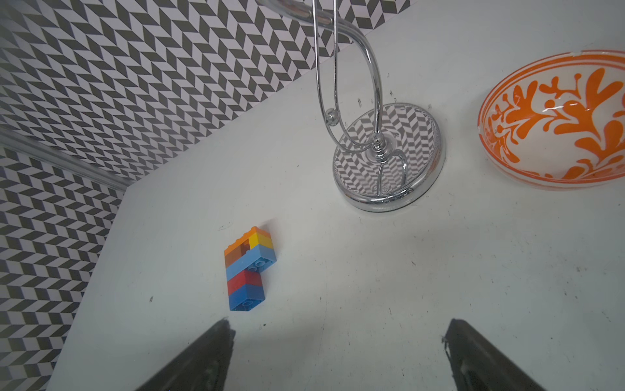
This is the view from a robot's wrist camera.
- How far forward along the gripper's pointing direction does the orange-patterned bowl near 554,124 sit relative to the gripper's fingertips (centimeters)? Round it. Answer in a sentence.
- Along the tool axis, the orange-patterned bowl near 554,124 sits beyond the tool tip by 15 centimeters.
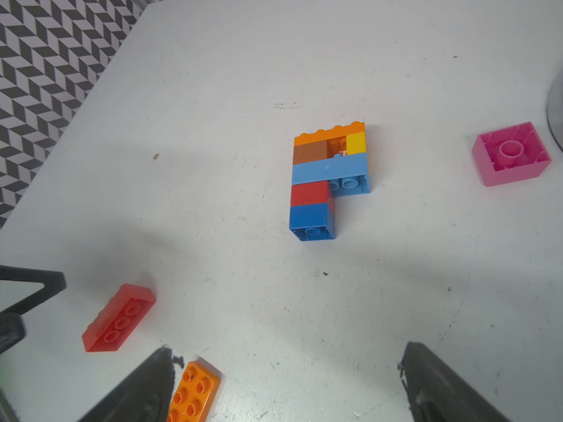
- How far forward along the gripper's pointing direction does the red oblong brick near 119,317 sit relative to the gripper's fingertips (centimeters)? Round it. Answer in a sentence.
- Along the tool axis, the red oblong brick near 119,317 sits beyond the tool tip by 11 centimeters.
